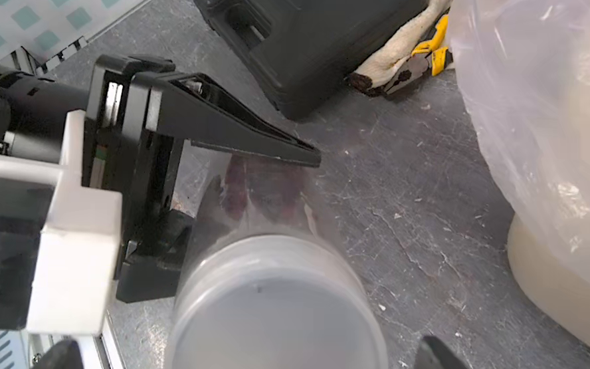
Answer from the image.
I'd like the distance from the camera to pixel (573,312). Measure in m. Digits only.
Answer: 0.331
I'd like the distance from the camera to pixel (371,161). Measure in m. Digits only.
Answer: 0.453
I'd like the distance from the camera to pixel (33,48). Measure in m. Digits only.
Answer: 0.648
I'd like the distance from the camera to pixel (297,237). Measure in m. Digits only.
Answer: 0.123
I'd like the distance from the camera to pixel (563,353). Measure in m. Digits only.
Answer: 0.367
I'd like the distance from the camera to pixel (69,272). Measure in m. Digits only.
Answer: 0.118
